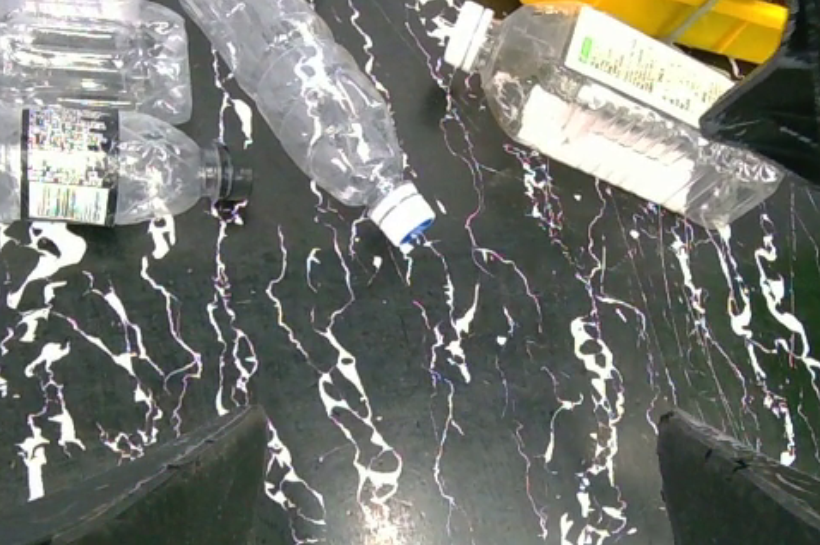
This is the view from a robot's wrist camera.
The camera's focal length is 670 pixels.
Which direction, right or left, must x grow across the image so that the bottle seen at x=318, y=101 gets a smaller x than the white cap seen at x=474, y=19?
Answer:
Right
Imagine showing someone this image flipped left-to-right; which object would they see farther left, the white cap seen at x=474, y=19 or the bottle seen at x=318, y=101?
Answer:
The white cap
